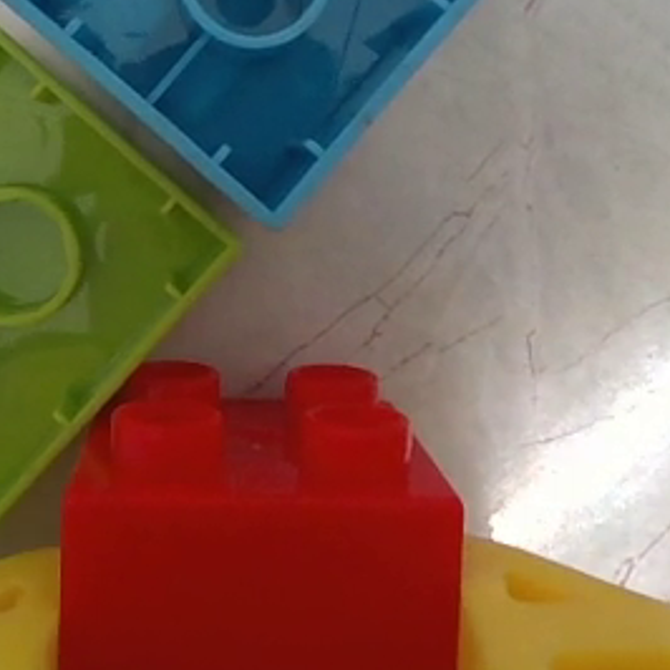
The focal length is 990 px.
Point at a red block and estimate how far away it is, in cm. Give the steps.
Location: (265, 550)
Edges: (61, 593), (456, 599)
Size in the image = √((456 − 61)² + (599 − 593)²) = 395 px
Actual size ≈ 3.0 cm
Depth = focal length × actual size / size in the image = 990 × 3.0 / 395 = 7.5 cm
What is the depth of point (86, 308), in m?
0.097
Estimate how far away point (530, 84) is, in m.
0.106
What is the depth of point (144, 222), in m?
0.097
